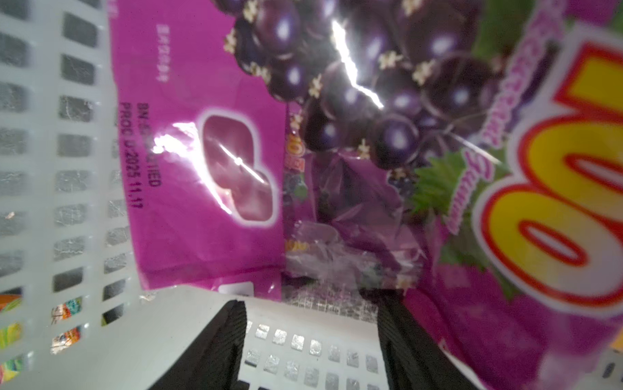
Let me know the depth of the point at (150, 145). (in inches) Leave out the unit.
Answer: 3
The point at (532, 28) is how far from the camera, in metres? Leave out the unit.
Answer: 0.05
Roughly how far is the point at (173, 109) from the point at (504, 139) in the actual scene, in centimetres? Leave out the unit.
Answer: 10
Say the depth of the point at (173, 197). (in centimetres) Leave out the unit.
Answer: 9
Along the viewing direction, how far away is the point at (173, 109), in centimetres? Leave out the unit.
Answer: 7
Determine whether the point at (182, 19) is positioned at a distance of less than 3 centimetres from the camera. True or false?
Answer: false
